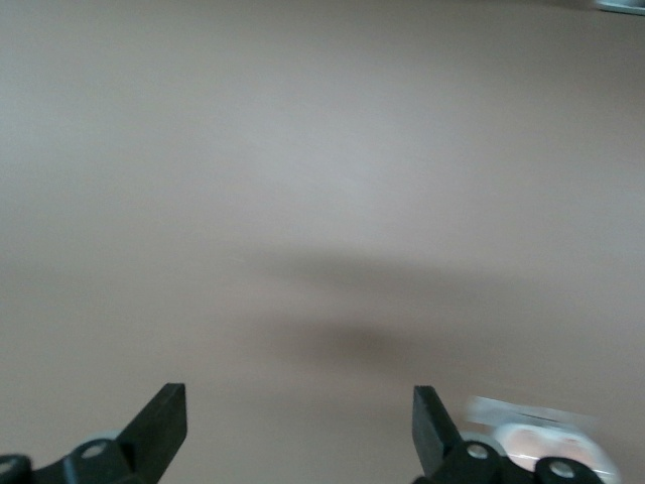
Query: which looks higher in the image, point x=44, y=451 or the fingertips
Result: The fingertips are higher in the image.
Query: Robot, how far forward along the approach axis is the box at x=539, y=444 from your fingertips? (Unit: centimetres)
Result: Roughly 22.5 cm.
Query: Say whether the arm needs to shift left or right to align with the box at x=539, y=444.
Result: Confirmed: right.
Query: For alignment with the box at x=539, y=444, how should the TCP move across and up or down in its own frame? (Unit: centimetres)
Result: It's 23.2 cm to the right and 16.3 cm down in the gripper's frame.
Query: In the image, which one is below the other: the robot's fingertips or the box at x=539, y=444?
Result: The box at x=539, y=444 appears below the robot's fingertips in the image.
